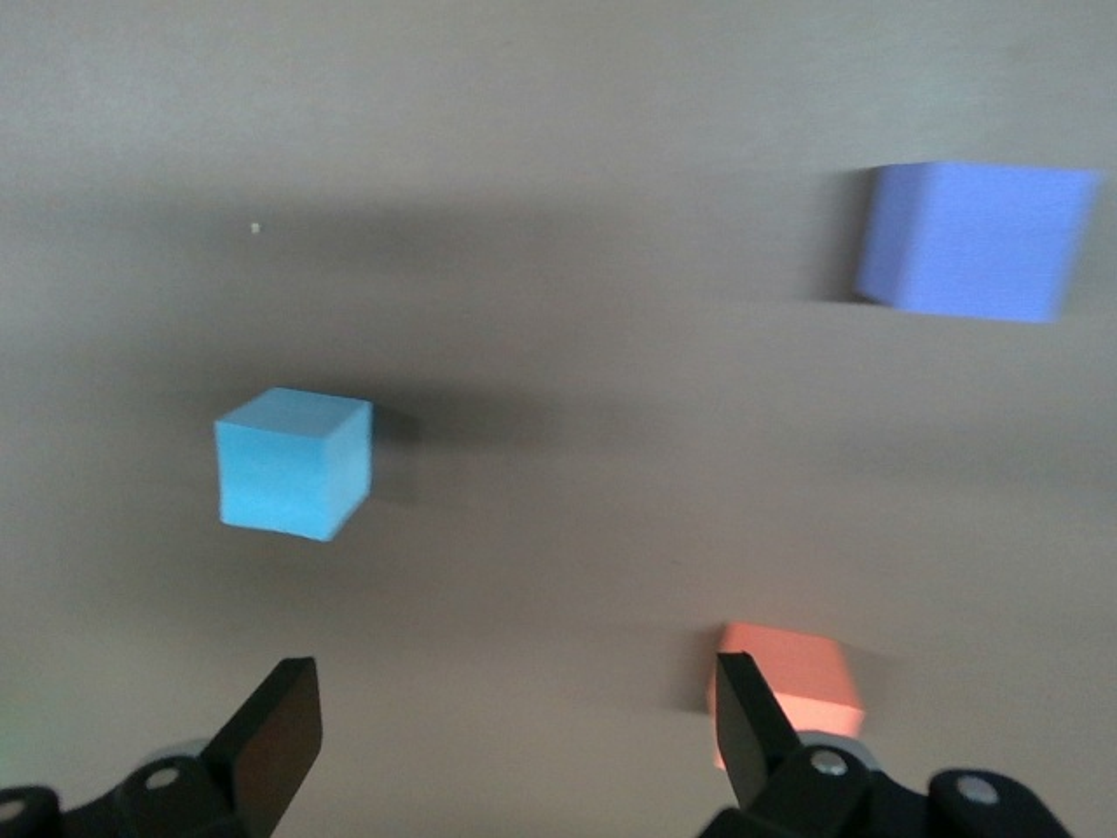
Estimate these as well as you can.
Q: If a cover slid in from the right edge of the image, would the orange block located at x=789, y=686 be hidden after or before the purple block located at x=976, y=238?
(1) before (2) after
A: 2
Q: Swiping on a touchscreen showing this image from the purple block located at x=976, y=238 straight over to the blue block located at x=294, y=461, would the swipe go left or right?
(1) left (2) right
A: 1
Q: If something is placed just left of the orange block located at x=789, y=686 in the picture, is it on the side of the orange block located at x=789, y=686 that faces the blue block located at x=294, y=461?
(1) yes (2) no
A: 1
